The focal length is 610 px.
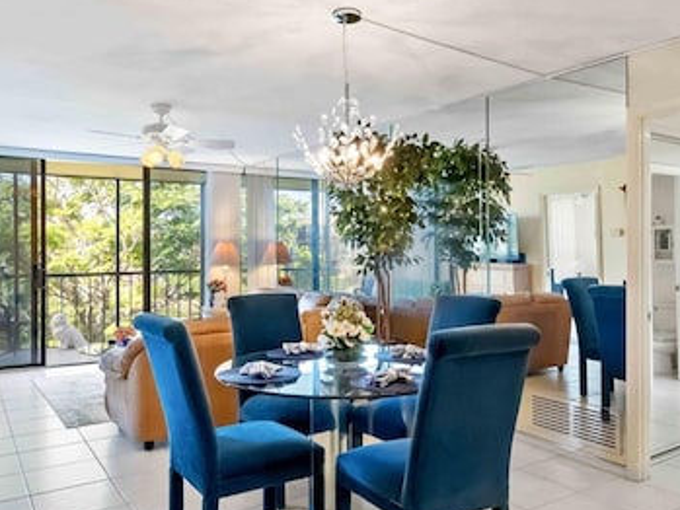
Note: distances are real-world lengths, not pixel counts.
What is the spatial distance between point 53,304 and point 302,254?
9.92ft

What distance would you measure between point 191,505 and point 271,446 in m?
0.94

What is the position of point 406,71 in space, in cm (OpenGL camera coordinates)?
(46, 125, -417)

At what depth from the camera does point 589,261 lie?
4.87m

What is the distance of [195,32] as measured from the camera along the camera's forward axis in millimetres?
3405

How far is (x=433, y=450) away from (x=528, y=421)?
8.52 ft

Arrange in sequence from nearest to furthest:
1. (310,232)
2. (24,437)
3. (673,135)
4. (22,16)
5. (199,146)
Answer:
(22,16) < (673,135) < (24,437) < (199,146) < (310,232)

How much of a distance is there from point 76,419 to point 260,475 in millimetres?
2926

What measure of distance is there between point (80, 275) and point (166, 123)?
3.01m

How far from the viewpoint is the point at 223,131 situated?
6189 mm

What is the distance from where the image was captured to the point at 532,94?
4548mm

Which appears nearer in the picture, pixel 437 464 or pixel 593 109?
pixel 437 464

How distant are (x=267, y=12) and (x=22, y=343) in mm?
5613

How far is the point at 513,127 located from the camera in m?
5.21

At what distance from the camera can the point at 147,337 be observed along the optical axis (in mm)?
2592

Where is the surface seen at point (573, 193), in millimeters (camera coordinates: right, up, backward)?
(2021, 527, -5221)

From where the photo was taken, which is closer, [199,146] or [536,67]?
[536,67]

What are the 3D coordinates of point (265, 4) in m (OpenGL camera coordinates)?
(-0.36, 1.23, -3.03)

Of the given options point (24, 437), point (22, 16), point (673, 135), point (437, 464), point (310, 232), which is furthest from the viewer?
point (310, 232)

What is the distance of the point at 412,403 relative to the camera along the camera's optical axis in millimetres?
3222

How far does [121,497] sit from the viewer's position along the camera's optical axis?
11.1 feet

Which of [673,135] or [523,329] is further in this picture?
[673,135]

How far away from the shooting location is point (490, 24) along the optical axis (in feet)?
10.7
